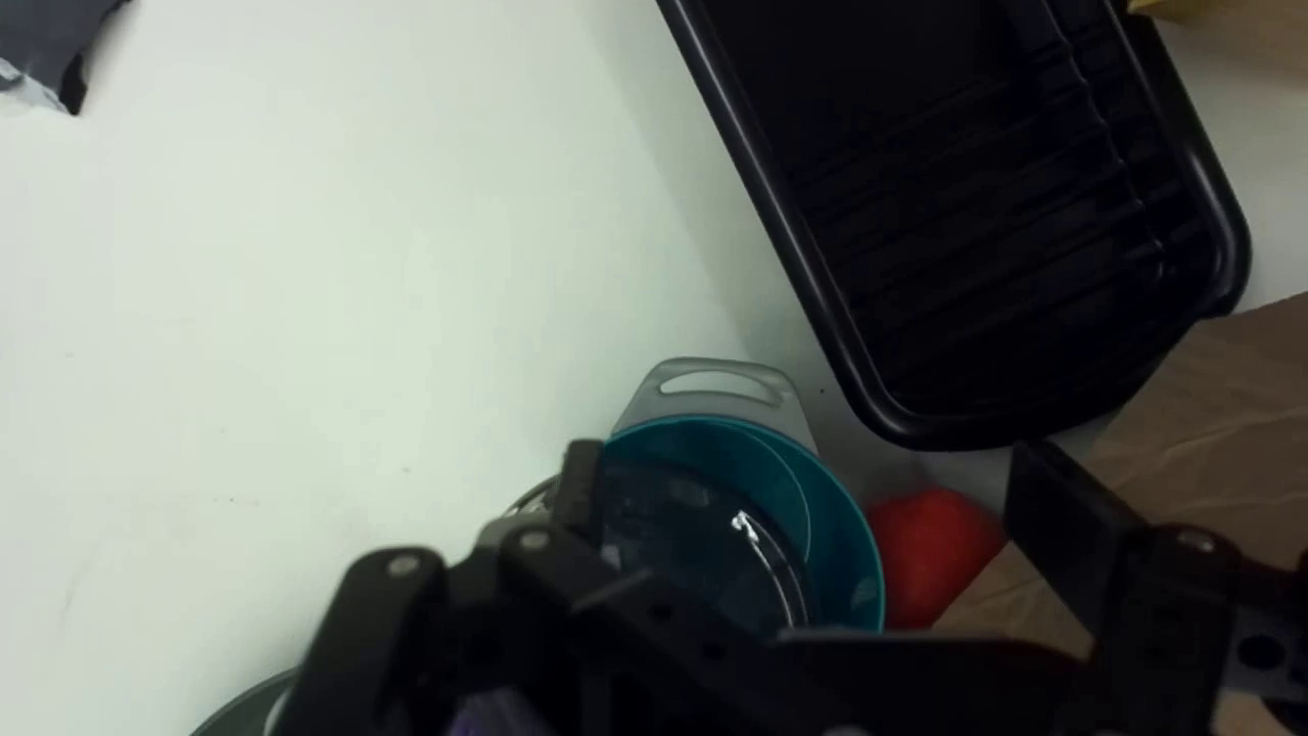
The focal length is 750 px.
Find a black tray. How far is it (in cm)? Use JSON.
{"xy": [974, 156], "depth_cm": 29.5}
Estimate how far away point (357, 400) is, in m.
0.320
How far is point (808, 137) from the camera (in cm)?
30.0
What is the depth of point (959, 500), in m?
0.276
